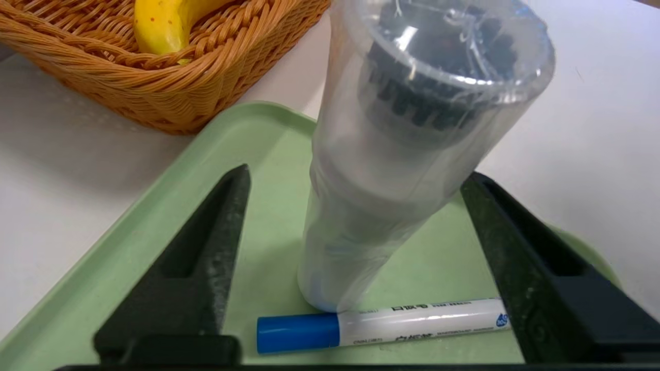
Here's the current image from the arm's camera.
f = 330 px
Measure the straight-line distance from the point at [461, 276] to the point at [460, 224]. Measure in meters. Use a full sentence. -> The distance from the point at [461, 276] to the point at [460, 224] is 0.034 meters.
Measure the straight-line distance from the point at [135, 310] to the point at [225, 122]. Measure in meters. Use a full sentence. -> The distance from the point at [135, 310] to the point at [225, 122] is 0.171 meters.
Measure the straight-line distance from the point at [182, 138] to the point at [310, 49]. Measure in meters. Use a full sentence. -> The distance from the point at [182, 138] to the point at [310, 49] is 0.136 meters.
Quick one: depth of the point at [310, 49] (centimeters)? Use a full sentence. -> The estimated depth of the point at [310, 49] from the camera is 28.8 centimeters.
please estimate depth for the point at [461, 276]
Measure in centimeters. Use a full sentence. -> The camera is separated from the point at [461, 276] by 19.1 centimeters.
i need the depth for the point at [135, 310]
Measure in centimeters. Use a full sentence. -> The estimated depth of the point at [135, 310] from the camera is 6.8 centimeters.
